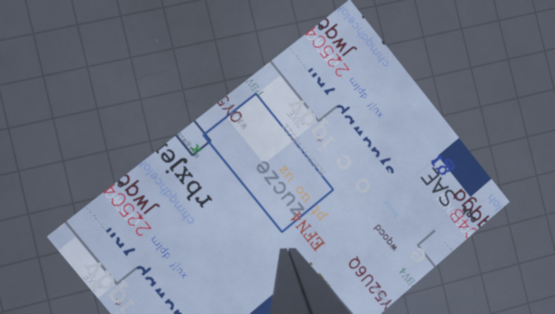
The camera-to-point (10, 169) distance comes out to 23 centimeters.
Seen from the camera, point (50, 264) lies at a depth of 23 centimeters.
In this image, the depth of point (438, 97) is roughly 25 centimeters.
